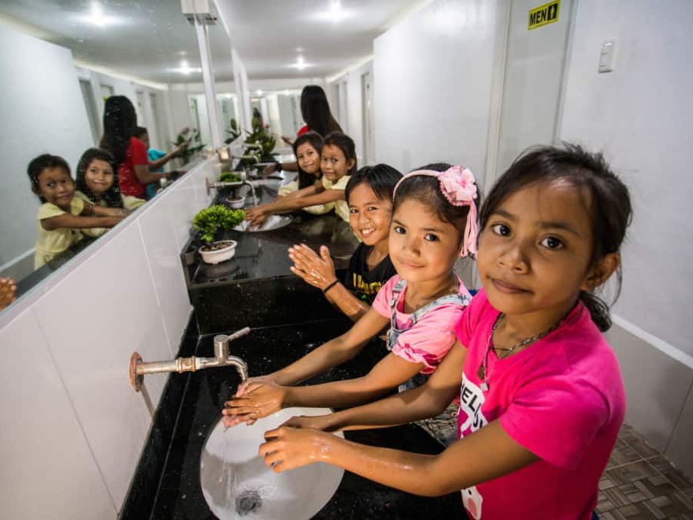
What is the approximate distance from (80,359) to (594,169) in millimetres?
823

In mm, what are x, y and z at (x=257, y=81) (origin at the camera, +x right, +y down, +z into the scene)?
(-2935, -5869, 11671)

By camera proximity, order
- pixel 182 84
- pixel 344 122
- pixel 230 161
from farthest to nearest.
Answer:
1. pixel 344 122
2. pixel 230 161
3. pixel 182 84

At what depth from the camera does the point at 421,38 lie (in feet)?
12.0

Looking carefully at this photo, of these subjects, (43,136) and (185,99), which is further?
(185,99)

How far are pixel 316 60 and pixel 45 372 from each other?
816 centimetres

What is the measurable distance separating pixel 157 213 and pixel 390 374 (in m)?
0.78

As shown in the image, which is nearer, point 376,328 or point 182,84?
point 376,328

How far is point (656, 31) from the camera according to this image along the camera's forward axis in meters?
1.28

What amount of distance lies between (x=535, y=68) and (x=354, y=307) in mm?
1867

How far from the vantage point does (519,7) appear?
86.7 inches

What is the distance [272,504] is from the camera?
769 millimetres

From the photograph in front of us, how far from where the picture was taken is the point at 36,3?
53 cm

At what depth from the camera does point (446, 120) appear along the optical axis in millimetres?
3278

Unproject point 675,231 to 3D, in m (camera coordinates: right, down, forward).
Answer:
(1.21, -0.10, 1.31)

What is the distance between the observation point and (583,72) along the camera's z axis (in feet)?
5.30

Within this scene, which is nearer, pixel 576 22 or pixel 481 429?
pixel 481 429

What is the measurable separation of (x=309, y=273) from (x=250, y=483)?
0.62m

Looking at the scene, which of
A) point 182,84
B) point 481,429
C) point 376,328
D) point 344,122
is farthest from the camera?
point 344,122

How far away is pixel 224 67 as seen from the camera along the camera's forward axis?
4.01m

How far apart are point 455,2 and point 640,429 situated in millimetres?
3159

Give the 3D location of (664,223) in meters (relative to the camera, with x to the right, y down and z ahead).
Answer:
(1.20, -0.14, 1.35)

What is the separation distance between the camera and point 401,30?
418 cm
